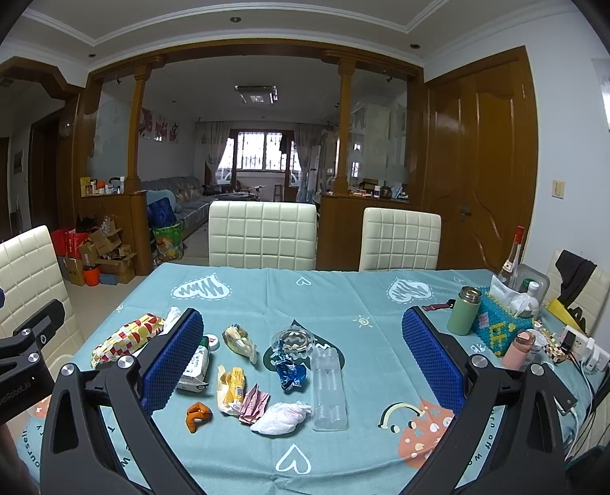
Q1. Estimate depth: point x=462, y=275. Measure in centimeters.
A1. ~81.8 centimeters.

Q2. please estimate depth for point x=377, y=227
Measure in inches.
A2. ~36.8 inches.

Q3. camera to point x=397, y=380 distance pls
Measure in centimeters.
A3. ~35.9 centimeters.

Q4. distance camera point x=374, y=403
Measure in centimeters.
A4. ~31.4 centimeters.

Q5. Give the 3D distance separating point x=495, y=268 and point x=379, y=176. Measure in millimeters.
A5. ~1738 millimeters.

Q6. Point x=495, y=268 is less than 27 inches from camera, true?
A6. No.

